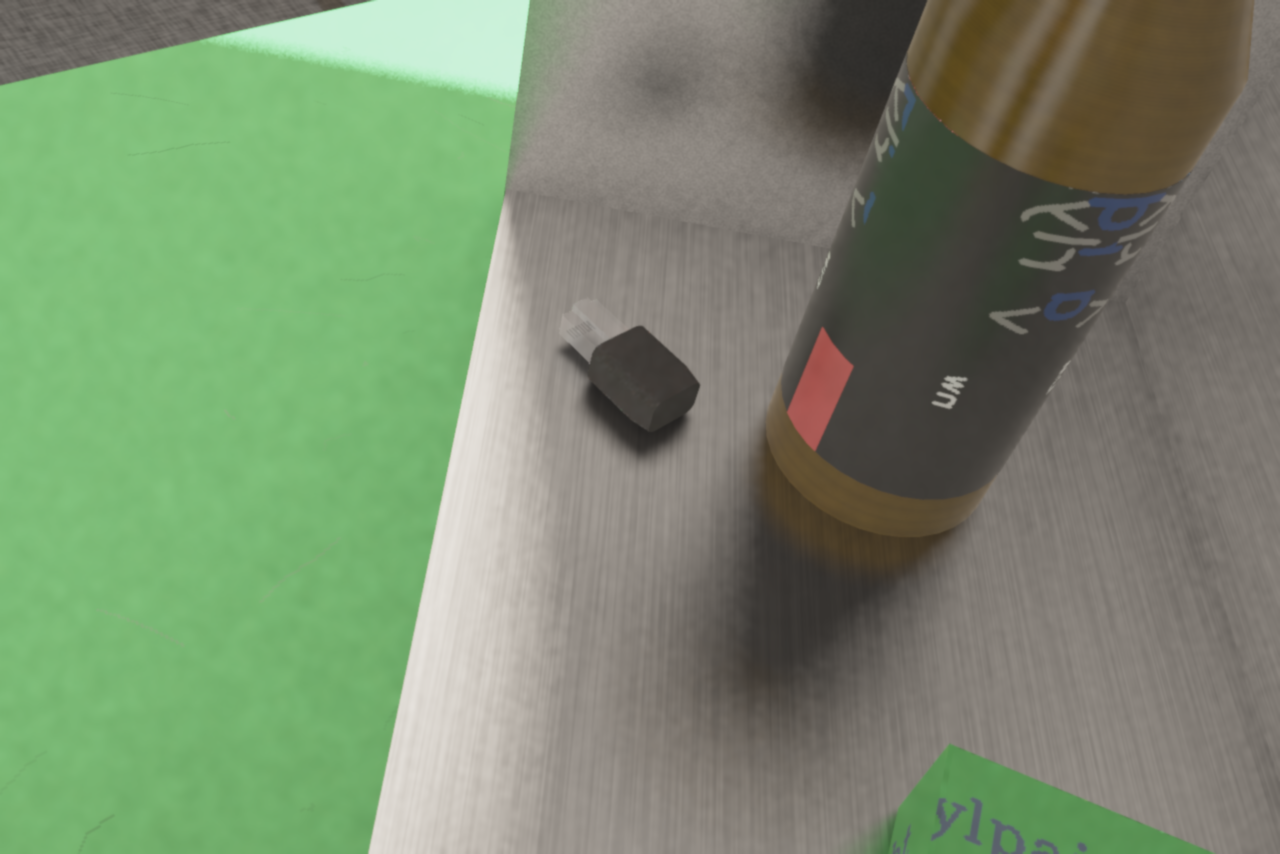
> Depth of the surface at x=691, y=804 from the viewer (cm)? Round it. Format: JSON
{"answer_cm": 24}
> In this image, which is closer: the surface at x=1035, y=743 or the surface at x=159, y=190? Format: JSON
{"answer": "surface at x=1035, y=743"}
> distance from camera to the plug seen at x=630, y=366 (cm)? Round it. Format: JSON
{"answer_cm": 30}
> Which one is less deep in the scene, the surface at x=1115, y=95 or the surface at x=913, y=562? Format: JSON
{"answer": "surface at x=1115, y=95"}
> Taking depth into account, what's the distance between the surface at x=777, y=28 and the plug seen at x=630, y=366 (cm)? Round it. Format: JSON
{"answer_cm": 10}
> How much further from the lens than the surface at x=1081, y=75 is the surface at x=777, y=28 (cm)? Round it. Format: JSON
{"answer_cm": 11}
